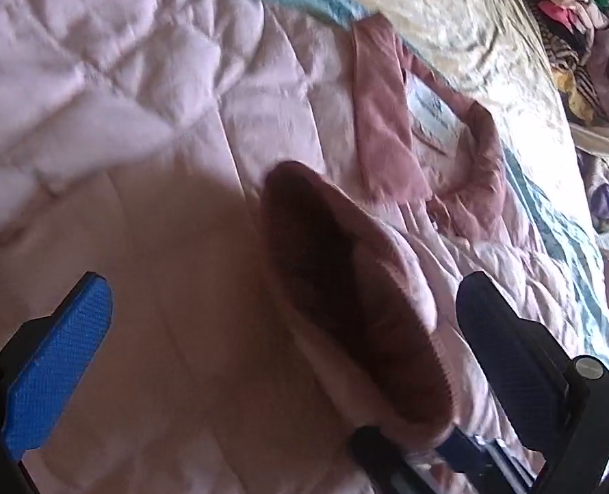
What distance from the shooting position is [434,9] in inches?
22.51

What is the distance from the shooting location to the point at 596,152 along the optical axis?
1413 mm

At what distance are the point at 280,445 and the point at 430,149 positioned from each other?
294 millimetres

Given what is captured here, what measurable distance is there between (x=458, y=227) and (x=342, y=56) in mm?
176

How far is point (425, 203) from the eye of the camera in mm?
336

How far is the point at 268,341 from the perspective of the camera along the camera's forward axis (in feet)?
0.672

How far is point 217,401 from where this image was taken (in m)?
0.179

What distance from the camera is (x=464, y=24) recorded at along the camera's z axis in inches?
25.25

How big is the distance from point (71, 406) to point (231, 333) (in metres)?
0.081

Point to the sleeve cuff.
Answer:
(350, 309)

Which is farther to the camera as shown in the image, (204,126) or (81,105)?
(204,126)

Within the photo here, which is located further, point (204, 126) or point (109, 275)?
point (204, 126)

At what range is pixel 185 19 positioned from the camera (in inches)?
8.61

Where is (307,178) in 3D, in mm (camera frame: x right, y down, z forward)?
(1, -30, 181)

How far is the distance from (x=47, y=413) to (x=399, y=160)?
0.926 ft

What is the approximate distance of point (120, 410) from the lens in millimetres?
150

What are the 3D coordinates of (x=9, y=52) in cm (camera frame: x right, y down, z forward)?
(-13.6, -8.3, 14.3)

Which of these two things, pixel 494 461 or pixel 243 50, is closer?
pixel 494 461
